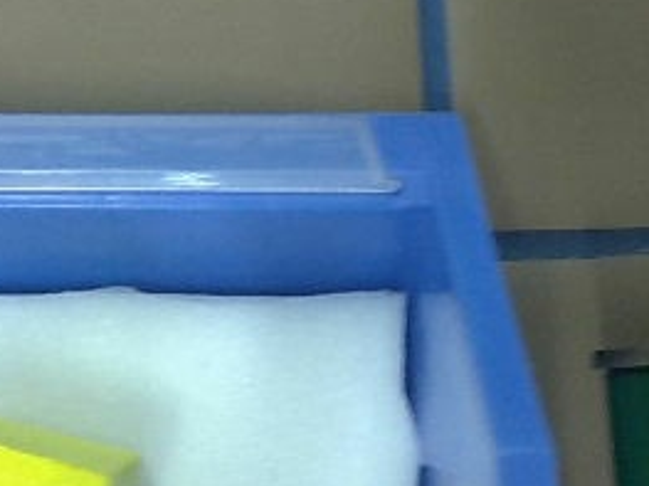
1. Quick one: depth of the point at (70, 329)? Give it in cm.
34.3
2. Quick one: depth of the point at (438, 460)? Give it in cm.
31.4
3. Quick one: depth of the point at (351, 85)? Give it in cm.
38.6
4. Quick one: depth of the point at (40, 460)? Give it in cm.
27.8
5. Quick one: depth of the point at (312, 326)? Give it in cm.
34.5
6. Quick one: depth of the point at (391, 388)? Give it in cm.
34.2
